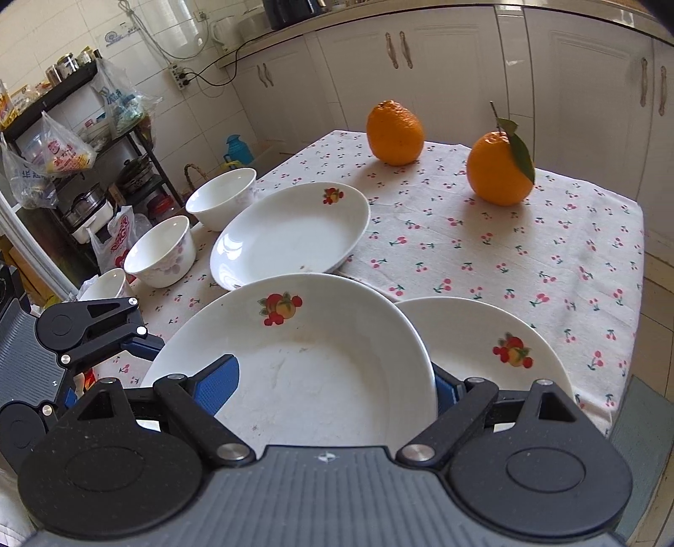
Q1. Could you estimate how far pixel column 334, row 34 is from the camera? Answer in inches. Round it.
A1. 36 in

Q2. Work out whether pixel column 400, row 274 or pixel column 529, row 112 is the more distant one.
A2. Pixel column 529, row 112

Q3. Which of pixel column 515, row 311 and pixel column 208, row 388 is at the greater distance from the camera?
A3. Pixel column 515, row 311

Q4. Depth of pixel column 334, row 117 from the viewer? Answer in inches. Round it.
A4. 52 in

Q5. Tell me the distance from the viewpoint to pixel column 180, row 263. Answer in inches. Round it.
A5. 14 in

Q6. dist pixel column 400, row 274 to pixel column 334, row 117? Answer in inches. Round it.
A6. 51 in

